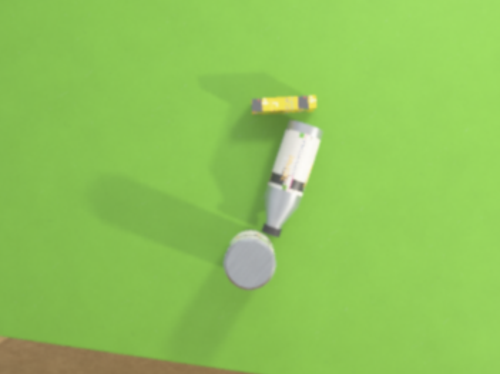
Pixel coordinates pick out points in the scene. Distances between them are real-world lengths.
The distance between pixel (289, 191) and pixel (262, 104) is 0.142 meters.
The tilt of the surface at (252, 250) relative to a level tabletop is 0 deg.
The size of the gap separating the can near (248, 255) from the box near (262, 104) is 0.189 meters.
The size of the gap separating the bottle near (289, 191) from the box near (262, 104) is 0.016 meters.
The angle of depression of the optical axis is 88 deg.
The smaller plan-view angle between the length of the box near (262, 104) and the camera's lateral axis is 3 deg.
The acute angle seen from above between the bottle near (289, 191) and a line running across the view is 71 deg.
